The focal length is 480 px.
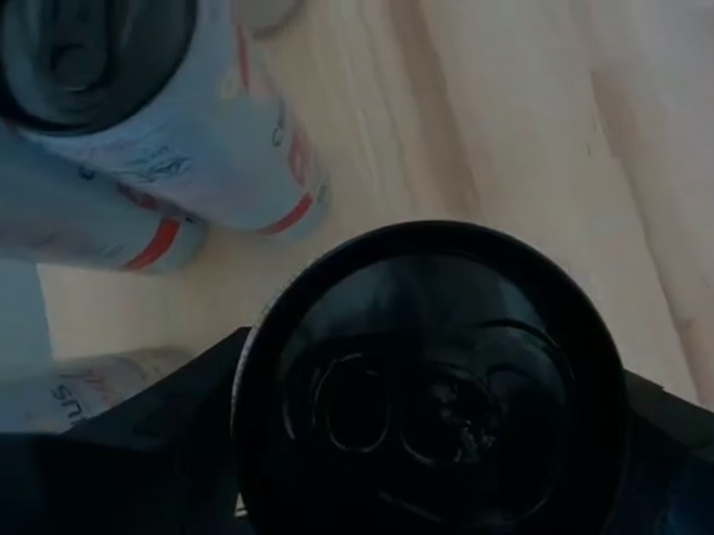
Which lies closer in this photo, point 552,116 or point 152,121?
point 152,121

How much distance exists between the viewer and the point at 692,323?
35.8 centimetres

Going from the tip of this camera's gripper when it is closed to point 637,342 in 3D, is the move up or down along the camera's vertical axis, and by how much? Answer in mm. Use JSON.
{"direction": "down", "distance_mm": 37}

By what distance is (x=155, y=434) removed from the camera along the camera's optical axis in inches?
2.37

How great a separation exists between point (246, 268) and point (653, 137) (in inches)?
13.05

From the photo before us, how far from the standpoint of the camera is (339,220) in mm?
247

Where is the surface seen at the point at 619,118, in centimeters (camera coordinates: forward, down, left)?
(37.9, -11.8, -20.8)

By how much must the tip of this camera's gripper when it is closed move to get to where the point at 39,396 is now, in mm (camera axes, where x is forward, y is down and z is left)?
(34, 18, 106)

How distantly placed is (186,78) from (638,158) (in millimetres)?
378

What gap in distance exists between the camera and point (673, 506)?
6.0cm

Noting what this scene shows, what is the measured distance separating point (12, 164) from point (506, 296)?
134 mm

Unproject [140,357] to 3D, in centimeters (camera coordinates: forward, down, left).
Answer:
(21.4, 4.0, 9.7)

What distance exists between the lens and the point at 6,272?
136.3 centimetres

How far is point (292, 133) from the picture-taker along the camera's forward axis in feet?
0.549

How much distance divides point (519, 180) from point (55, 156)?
32.7 cm

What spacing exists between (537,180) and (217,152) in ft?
1.032

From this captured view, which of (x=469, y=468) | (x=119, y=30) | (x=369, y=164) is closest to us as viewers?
(x=469, y=468)

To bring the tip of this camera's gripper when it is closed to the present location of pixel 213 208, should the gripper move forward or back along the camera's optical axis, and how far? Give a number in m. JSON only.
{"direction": "forward", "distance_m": 0.056}

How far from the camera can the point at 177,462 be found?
0.061 meters

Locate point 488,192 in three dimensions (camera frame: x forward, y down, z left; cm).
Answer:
(38.6, -6.0, -10.5)

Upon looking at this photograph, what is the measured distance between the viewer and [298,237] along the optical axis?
9.59 inches

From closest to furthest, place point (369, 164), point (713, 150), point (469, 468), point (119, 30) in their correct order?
point (469, 468)
point (119, 30)
point (369, 164)
point (713, 150)

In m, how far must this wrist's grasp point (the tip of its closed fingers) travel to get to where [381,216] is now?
0.143

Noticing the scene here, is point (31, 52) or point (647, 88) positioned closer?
point (31, 52)

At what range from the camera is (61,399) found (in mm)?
149

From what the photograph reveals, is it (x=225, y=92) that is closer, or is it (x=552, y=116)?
(x=225, y=92)

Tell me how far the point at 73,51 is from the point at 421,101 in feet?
1.092
